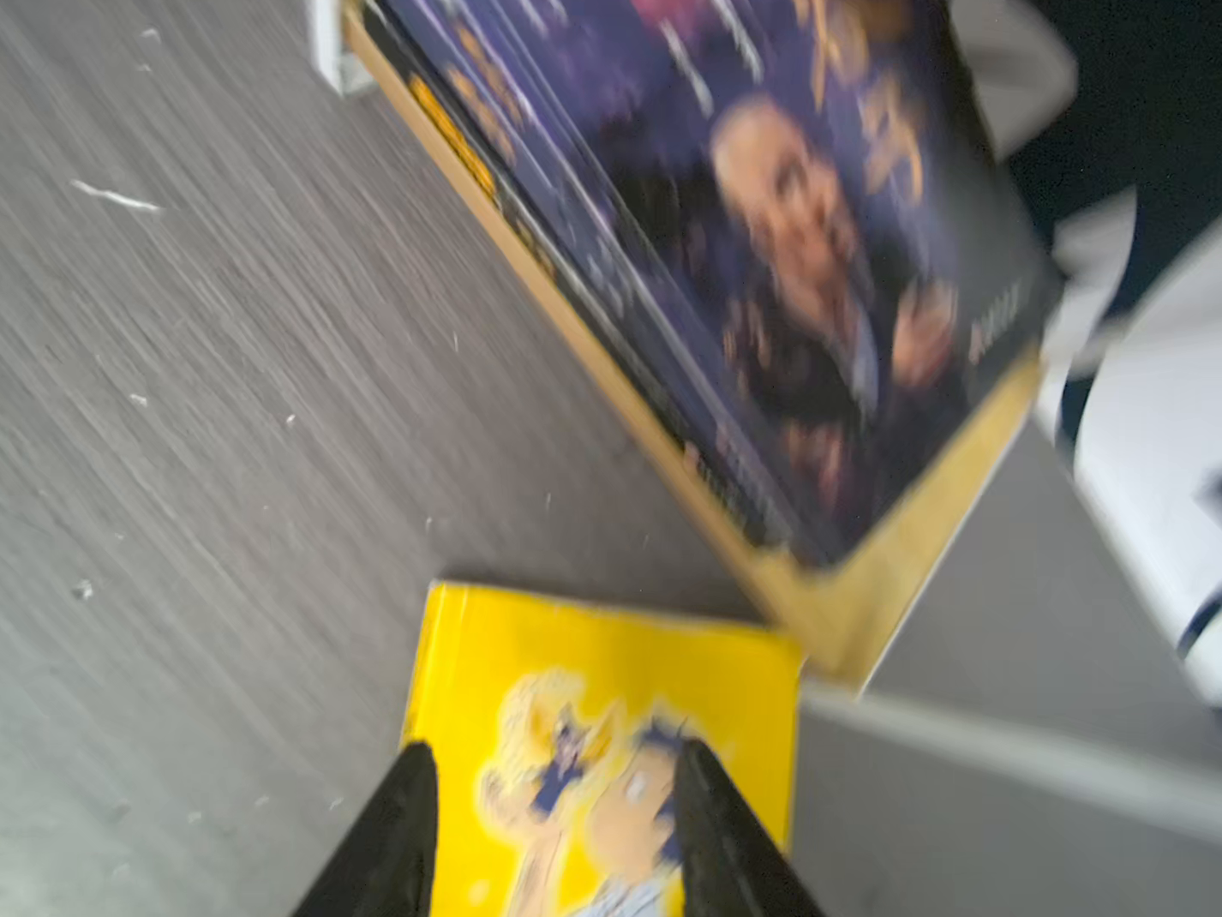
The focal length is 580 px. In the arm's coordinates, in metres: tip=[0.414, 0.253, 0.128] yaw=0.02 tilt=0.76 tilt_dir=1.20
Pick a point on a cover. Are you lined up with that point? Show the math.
Cover: pixel (560, 696)
Spot straight below the gripper: (449, 679)
Offset right in the picture ~ 0.038 m
Offset up in the picture ~ -0.008 m
Picture right, in the arm's axes = (cos(yaw), sin(yaw)) = (cos(0.02), sin(0.02)) = (1.000, 0.020)
Picture up, in the arm's axes = (-sin(yaw), cos(yaw)) = (-0.020, 1.000)
Move = offset right * picture right + offset up * picture up = 0.038 * (1.000, 0.020) + (-0.008) * (-0.020, 1.000) = (0.038, -0.007) m
New position = tip + move = (0.414, 0.253) + (0.038, -0.007) = (0.452, 0.246) m
Distance to move = sqrt(0.038**2 + (-0.007)**2) = 0.039 m
Lined up (within 0.02 m)? 0.039 >= 0.02, so no
